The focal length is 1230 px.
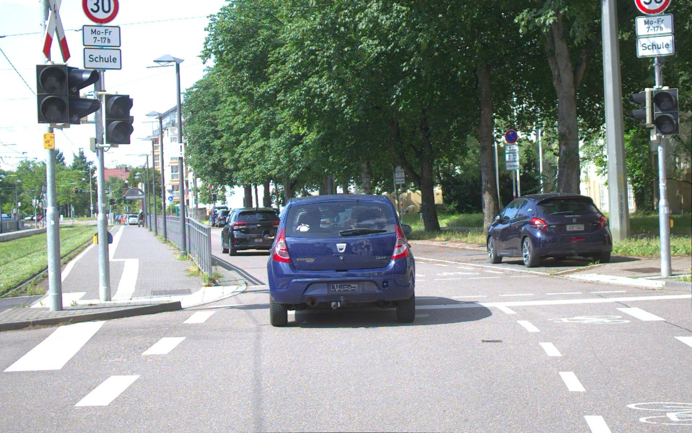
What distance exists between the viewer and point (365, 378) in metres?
10.3

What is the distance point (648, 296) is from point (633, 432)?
9.73 m

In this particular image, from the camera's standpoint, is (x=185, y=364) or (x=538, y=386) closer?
(x=538, y=386)

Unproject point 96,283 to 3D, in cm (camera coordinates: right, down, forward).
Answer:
(-446, 128, 2233)

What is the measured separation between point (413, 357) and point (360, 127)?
3692cm

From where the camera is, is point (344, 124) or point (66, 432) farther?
point (344, 124)

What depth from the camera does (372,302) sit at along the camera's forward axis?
13562mm

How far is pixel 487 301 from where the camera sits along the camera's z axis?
56.3 feet

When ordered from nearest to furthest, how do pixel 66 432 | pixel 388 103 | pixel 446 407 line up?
pixel 66 432 → pixel 446 407 → pixel 388 103

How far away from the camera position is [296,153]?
68261 mm

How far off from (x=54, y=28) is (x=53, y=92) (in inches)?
33.6

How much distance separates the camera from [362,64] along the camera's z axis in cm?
4032

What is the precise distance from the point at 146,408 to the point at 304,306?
4.71 meters

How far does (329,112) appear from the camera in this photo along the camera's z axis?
43.5 m

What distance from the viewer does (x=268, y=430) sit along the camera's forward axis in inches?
325

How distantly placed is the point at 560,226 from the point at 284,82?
2031cm

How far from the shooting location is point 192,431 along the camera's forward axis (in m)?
8.26

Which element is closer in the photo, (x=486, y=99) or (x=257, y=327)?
(x=257, y=327)

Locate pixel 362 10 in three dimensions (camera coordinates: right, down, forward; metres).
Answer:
(0.52, -5.43, 33.48)

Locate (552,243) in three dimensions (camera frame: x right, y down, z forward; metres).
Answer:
(4.06, 0.60, 24.04)

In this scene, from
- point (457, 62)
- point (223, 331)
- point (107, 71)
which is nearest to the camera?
point (223, 331)

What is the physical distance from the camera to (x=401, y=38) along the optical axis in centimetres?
3685

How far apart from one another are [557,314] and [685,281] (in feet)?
17.9
